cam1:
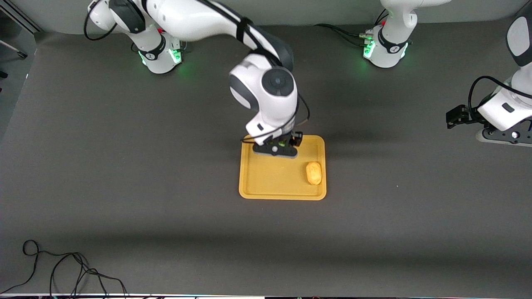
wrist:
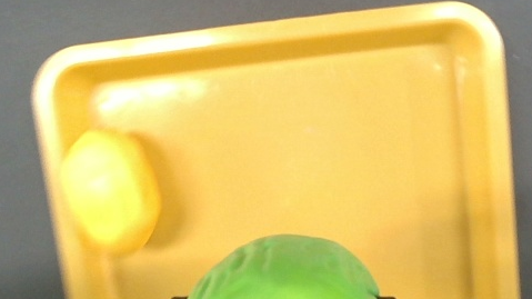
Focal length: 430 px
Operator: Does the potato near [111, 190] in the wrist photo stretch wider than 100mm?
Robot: No
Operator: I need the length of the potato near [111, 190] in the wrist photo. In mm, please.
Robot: About 88mm
